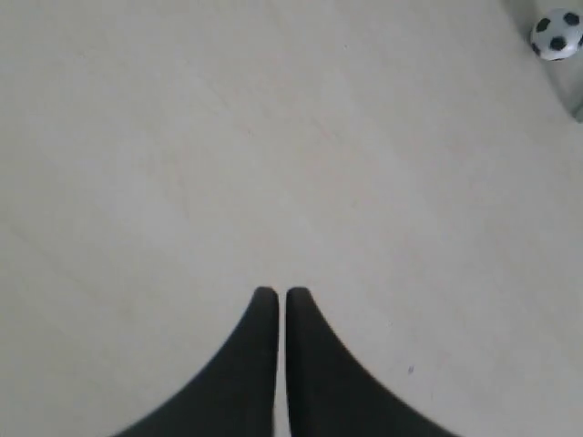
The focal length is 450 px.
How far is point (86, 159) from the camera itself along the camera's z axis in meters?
0.23

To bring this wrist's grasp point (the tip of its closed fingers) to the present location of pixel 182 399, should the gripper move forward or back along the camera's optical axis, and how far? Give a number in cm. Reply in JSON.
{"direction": "back", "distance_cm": 5.2}

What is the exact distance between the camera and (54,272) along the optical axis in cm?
22.0

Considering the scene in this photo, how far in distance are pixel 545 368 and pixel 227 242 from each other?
0.26 meters

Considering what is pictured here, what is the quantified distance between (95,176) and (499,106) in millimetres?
285

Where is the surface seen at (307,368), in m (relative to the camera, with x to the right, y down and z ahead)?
(0.003, 0.030, 0.079)

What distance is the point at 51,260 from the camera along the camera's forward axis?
22.0 centimetres

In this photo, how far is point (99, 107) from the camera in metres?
0.23

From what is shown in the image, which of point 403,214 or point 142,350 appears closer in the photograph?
point 142,350

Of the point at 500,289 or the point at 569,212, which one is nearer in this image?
the point at 500,289

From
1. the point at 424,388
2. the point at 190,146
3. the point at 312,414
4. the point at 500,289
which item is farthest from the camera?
the point at 500,289

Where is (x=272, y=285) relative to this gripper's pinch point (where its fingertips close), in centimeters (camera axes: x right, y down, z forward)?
(-1.0, 1.8, 14.3)

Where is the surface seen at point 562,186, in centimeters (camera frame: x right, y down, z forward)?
(21.7, -1.1, 36.1)

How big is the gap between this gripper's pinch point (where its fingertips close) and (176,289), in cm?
13.7

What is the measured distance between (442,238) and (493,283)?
0.06m

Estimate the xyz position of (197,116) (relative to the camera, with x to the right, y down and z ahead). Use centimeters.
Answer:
(-5.2, -4.6, 25.0)

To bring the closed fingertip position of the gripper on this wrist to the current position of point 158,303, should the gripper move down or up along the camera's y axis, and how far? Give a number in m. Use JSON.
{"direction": "down", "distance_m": 0.023}

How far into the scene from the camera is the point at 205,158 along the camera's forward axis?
0.25 m

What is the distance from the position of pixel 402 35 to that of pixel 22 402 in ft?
1.00

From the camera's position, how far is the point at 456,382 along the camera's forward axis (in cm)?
30.9

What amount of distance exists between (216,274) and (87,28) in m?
0.14

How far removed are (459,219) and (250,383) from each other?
277 millimetres

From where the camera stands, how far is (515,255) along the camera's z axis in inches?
13.26

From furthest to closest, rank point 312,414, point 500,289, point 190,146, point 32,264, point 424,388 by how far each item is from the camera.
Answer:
point 500,289 > point 424,388 > point 190,146 > point 32,264 > point 312,414

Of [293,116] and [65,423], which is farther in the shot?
[293,116]

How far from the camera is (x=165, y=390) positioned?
237 mm

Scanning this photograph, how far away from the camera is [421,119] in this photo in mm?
311
